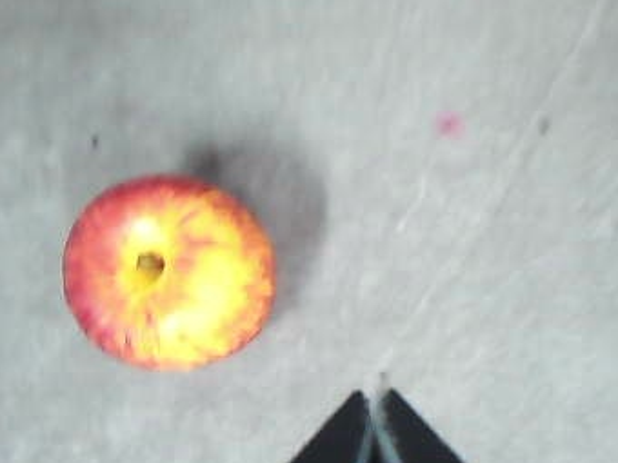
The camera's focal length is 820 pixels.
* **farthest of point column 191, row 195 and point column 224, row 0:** Point column 224, row 0
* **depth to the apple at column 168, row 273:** 29.7 centimeters
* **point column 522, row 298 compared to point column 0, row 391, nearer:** Point column 522, row 298
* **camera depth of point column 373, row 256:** 33.8 centimeters
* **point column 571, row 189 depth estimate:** 31.3 centimeters
